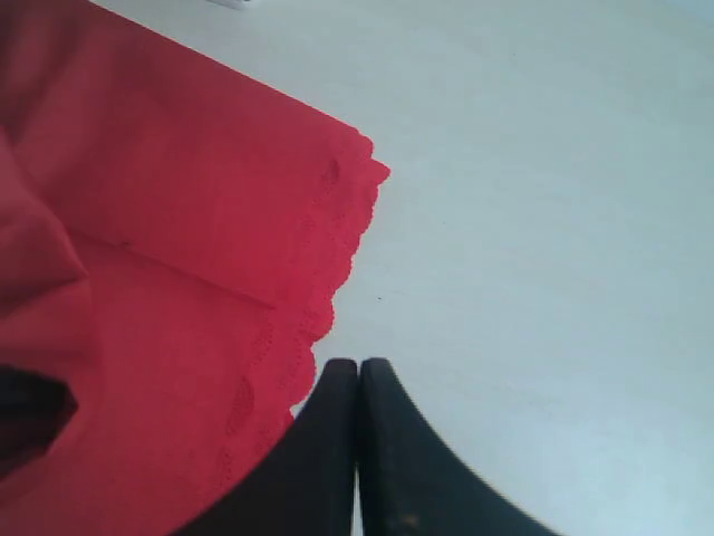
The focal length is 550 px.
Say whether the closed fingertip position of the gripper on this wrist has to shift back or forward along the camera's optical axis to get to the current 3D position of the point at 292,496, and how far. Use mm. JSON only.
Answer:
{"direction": "back", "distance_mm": 51}

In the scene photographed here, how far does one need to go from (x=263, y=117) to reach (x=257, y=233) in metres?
0.082

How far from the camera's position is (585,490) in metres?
0.348

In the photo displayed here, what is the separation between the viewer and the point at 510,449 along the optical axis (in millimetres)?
341

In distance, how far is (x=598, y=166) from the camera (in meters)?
0.463

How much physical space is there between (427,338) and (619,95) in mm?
323

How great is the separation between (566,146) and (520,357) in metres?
0.190

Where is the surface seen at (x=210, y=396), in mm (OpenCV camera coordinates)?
(-77, 79, 292)

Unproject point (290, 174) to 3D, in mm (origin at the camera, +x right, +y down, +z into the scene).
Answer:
(-41, -46, 351)

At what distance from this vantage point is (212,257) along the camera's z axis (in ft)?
1.042

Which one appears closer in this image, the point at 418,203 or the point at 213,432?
the point at 213,432

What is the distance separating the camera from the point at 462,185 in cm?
40.2

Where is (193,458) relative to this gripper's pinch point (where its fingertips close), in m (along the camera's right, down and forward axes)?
(-0.083, 0.073, 0.160)

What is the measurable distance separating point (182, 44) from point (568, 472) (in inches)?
14.64

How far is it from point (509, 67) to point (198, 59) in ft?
0.838

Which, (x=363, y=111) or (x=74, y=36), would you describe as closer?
(x=74, y=36)

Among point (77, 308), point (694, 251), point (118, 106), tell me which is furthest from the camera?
point (694, 251)

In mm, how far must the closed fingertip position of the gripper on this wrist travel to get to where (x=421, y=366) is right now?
228

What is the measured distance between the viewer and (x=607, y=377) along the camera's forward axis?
1.269 ft

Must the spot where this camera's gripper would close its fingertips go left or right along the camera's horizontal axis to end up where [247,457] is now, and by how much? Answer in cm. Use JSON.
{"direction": "left", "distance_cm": 5.8}

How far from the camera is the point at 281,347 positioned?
0.314 m

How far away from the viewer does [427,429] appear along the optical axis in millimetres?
89

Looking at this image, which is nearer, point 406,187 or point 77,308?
point 77,308

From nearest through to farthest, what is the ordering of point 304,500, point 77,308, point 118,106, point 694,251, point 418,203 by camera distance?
point 304,500 < point 77,308 < point 118,106 < point 418,203 < point 694,251

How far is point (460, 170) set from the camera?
16.03 inches

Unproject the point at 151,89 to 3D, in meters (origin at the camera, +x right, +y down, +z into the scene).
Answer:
(-0.127, -0.097, 0.344)

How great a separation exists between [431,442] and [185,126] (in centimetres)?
30.2
